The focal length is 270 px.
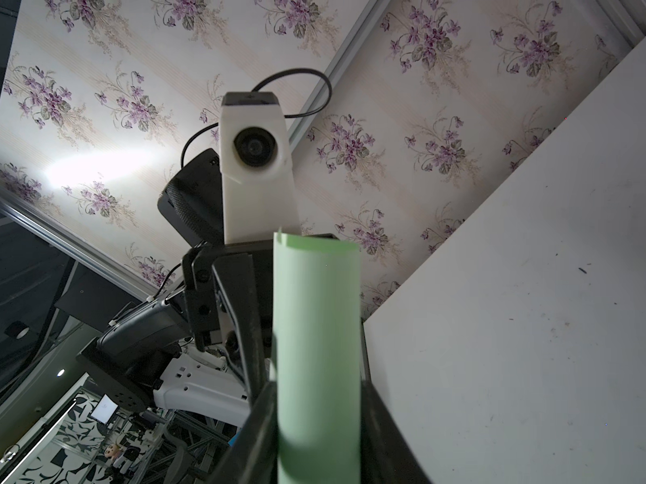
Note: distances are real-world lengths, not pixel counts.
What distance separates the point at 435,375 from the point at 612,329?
0.21 metres

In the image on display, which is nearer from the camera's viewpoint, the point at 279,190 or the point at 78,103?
the point at 279,190

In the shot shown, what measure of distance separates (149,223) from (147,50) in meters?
0.34

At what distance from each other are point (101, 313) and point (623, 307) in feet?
3.36

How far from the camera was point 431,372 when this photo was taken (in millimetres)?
430

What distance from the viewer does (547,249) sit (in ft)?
1.27

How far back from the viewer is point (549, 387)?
0.967 feet

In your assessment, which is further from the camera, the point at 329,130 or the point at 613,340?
the point at 329,130

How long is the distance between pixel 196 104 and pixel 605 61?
30.61 inches

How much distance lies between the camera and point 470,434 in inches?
13.06

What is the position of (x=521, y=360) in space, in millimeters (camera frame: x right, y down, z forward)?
(235, 131, 332)

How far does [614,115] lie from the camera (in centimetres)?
42.3

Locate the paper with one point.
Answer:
(318, 313)

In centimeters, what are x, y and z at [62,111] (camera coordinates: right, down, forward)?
(-55.7, -25.9, 55.4)

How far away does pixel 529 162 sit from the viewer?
51.9 cm

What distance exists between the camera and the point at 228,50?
0.51 m

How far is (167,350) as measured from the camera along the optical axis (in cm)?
37.9
